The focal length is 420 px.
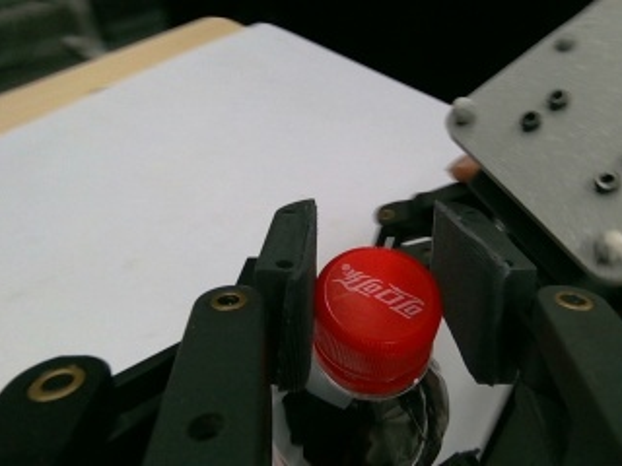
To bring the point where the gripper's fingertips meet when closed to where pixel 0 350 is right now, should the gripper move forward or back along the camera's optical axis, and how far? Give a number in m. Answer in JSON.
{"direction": "forward", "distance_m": 0.176}

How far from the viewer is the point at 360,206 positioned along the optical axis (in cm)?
38.4

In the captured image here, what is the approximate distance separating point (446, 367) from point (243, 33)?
49.4 centimetres

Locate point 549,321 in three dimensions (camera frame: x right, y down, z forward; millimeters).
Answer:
(38, 14, 64)

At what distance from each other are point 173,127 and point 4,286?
206mm

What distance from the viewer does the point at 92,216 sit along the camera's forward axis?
362 millimetres

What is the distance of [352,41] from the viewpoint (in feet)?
2.811

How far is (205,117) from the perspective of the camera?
45.3cm

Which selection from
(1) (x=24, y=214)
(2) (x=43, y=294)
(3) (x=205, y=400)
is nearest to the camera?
(3) (x=205, y=400)

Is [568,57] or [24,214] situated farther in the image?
[24,214]

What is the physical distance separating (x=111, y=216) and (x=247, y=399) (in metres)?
0.348

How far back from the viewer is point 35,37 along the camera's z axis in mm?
1648

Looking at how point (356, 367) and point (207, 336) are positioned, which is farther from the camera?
point (356, 367)

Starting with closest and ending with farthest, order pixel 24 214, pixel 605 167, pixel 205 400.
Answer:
pixel 205 400 < pixel 605 167 < pixel 24 214

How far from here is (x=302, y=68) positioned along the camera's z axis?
525 millimetres

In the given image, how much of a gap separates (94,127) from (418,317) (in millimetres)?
434

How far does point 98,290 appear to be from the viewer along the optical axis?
319mm

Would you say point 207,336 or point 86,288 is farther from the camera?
point 86,288

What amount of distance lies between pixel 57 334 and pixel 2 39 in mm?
1801

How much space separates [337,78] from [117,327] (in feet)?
1.217

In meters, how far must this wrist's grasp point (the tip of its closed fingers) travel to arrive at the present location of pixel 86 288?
0.277

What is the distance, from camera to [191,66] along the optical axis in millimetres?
513

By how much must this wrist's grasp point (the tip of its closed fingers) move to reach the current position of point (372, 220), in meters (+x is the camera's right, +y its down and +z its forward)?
(0.036, -0.019, 0.263)

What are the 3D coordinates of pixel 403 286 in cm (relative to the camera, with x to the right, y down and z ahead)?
(2.2, 1.3, 10.0)

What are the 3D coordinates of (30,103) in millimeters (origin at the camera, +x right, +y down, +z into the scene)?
(-296, -137, 470)

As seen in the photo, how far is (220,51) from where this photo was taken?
1.769 ft

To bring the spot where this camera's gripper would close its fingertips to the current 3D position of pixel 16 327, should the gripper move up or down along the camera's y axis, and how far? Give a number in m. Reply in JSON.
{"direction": "down", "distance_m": 0.056}
